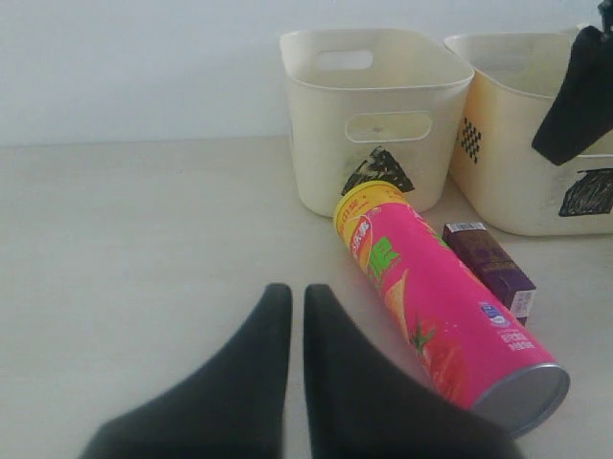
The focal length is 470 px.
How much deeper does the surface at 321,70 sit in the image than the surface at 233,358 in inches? By about 22.3 in.
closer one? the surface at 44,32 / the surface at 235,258 It looks like the surface at 235,258 is nearer.
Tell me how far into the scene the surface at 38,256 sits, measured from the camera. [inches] Around 17.5 in.
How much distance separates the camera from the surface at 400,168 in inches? The surface at 400,168 sits about 18.1 in away.
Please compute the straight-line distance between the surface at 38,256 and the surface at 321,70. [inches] approx 16.2 in
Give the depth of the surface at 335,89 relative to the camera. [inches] Estimated at 15.9 in.
